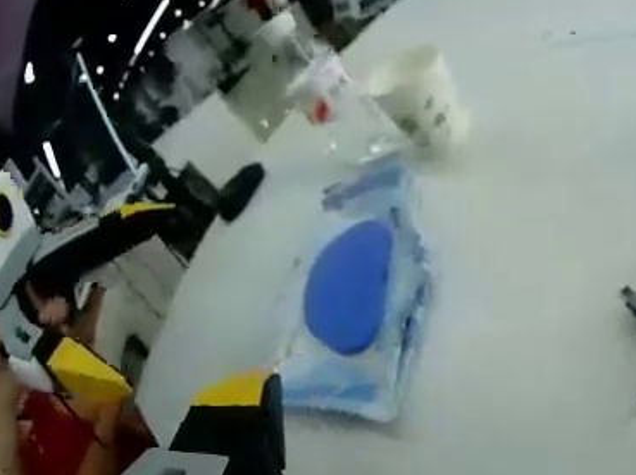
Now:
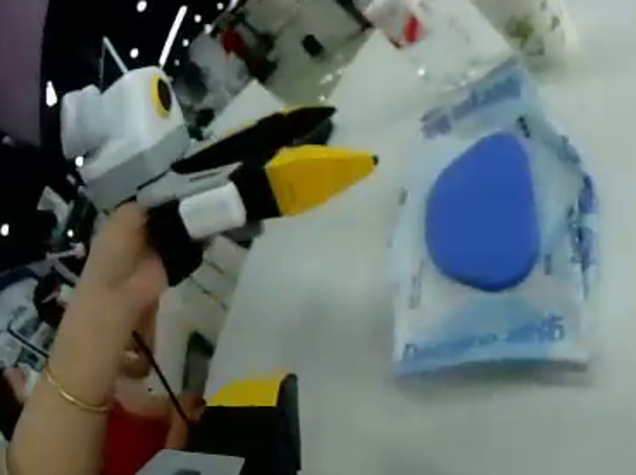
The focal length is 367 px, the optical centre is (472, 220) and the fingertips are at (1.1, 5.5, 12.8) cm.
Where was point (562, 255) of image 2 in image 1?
[390, 337]
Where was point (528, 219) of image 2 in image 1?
[377, 301]
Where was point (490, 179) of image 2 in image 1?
[358, 260]
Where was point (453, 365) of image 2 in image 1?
[304, 406]
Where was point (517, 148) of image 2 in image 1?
[385, 236]
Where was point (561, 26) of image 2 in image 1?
[446, 121]
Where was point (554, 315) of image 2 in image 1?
[374, 383]
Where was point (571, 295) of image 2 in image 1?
[388, 370]
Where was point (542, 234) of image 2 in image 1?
[384, 316]
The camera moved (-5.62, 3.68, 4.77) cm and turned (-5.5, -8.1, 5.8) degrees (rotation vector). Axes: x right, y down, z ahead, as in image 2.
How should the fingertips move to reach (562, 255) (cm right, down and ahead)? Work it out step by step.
Same point in image 1: (390, 337)
Lens distortion: small
Without the rotation = (390, 337) rotated by (5.5, 8.1, -5.8) degrees = (454, 302)
Parallax in x = 454 − 562 = -108 px
Pixels from centre = 454 − 472 = -18 px
Depth = (focal length × move right − pixels from centre × move ahead) ÷ parallax = (367 × (-5.62) − (-18) × 4.77) ÷ (-108) = (-2062.54 − (-85.86)) ÷ (-108) = -1976.68 ÷ (-108) = 18.3 cm
Right of the camera ≈ 4.6 cm
Down from the camera ≈ 1.8 cm
Offset = (right, down, depth) − fingertips = (4.6, 1.8, 18.3) − (1.1, 5.5, 12.8) = (3.5, -3.7, 5.5) cm
Is that point where the fingertips would close? no
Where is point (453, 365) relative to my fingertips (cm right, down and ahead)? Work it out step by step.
Same point in image 1: (304, 406)
Lens distortion: too large to triangulate
Depth ≈ 16.0 cm
Right of the camera ≈ -0.9 cm
Down from the camera ≈ 6.7 cm
Offset = (right, down, depth) − fingertips = (-0.9, 6.7, 16.0) − (1.1, 5.5, 12.8) = (-2.0, 1.2, 3.2) cm
Is that point where the fingertips would close? no
